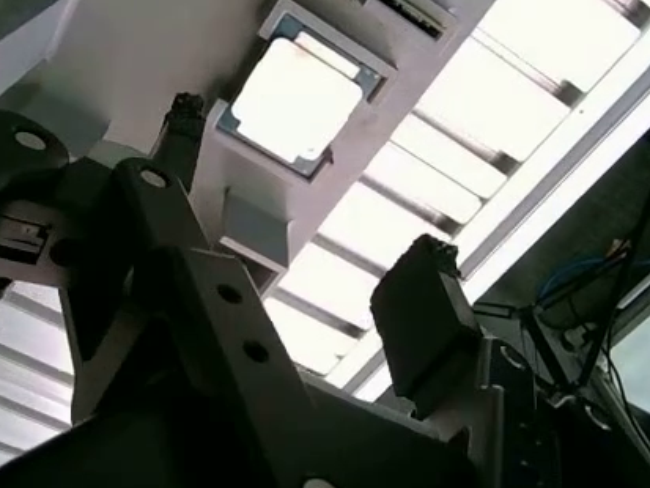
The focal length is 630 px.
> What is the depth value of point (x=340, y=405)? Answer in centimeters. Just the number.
8.7
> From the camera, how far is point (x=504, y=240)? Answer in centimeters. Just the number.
32.4
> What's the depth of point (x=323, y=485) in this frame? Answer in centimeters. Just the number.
6.6
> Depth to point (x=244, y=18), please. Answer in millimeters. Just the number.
249
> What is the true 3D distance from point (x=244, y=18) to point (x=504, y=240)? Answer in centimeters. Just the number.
16.8
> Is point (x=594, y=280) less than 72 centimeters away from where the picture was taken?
no
